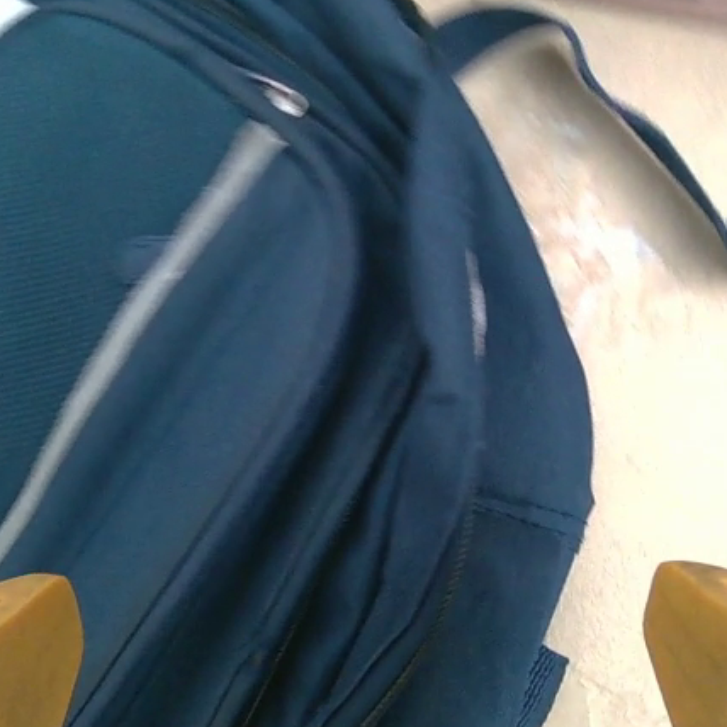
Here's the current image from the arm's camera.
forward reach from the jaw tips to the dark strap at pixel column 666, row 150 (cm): 14.1
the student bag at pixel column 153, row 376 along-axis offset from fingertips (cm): 8.1
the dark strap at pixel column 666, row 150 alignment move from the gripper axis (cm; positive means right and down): (9.6, -3.9)
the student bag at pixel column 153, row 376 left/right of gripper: left
